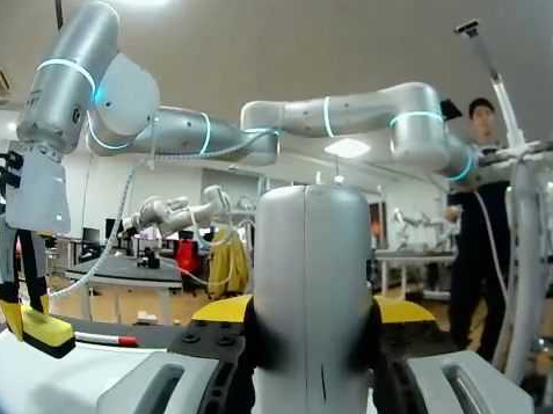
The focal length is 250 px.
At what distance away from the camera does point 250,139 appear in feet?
1.829

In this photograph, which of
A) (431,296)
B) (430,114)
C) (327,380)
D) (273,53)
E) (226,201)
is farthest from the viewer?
(431,296)

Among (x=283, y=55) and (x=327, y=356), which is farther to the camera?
(x=283, y=55)

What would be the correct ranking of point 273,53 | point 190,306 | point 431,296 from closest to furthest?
1. point 273,53
2. point 431,296
3. point 190,306

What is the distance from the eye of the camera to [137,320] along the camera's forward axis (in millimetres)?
2124

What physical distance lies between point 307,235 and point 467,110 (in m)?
3.710

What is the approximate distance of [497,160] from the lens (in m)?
0.513

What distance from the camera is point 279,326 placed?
0.081 meters

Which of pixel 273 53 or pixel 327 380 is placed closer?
pixel 327 380

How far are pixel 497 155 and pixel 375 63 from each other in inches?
77.54

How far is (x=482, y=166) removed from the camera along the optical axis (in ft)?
1.815

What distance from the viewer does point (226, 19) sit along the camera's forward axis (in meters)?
1.573

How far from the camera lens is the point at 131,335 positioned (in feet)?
1.283

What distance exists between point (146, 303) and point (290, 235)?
3.468 meters

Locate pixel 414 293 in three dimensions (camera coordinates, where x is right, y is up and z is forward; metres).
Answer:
(1.683, -1.134, 2.600)

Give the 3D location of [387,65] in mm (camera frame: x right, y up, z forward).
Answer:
(1070, 1428, 1981)

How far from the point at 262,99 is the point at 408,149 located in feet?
8.910

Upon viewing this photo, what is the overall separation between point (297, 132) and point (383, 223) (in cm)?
493.0

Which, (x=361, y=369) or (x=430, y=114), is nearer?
(x=361, y=369)

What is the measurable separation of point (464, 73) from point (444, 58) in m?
0.388

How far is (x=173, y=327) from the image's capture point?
0.495m

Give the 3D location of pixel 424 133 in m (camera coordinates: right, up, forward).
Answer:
(0.292, 0.146, 0.410)

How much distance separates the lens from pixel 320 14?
4.892ft
